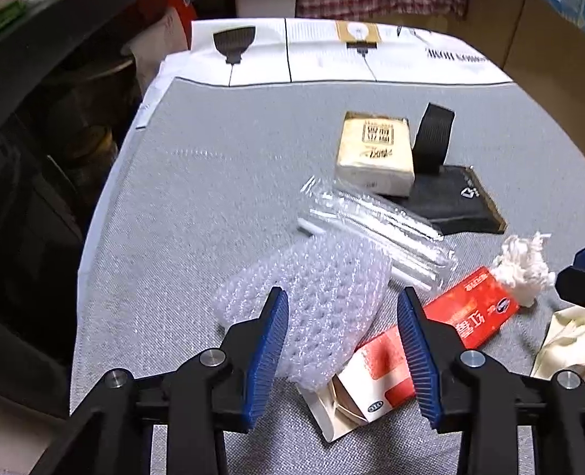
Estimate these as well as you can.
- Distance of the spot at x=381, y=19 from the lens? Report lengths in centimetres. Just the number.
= 98.2
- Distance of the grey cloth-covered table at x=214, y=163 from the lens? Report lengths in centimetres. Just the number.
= 24.7
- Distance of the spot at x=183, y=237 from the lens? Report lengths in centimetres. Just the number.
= 20.5
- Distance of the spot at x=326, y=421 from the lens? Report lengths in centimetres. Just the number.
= 13.5
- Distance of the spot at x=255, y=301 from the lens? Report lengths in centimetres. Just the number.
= 14.2
